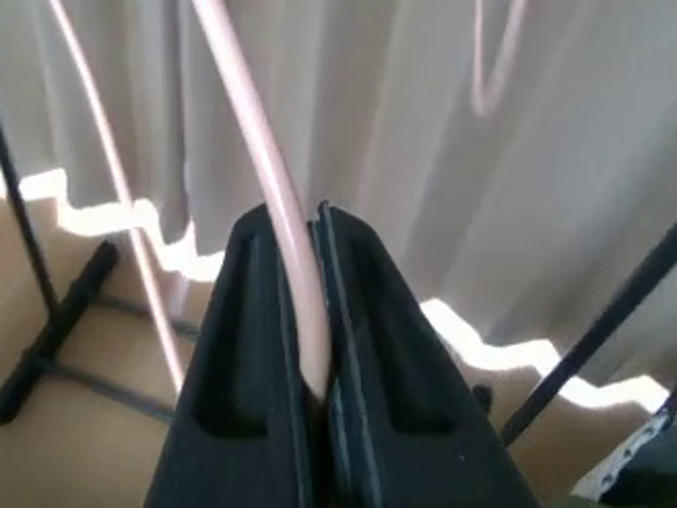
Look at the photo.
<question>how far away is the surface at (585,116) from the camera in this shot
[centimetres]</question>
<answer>84.7</answer>
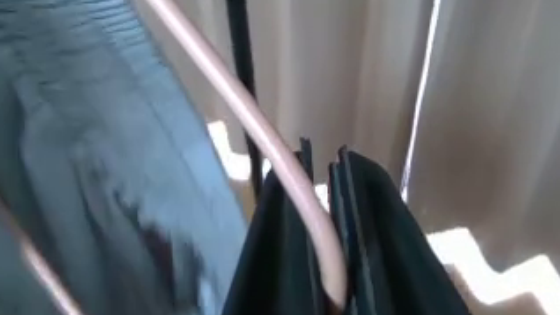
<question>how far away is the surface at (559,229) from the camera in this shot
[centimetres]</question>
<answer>98.4</answer>
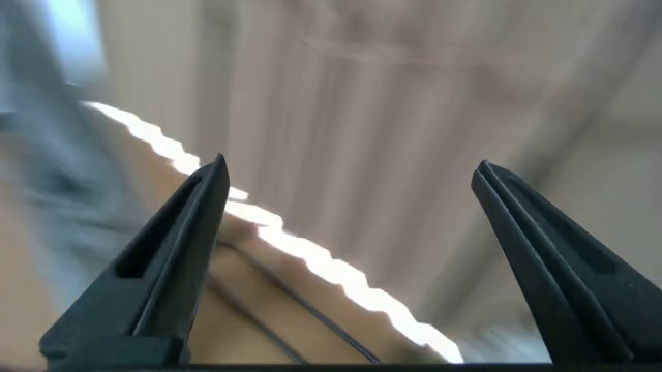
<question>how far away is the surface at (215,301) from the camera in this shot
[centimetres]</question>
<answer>101.9</answer>
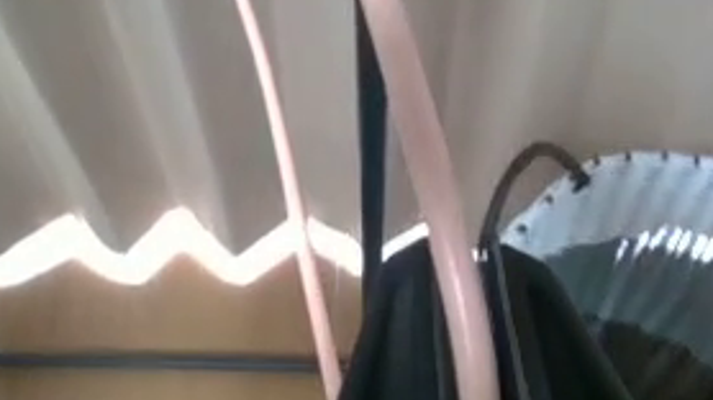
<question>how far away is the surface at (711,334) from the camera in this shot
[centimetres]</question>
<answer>90.8</answer>
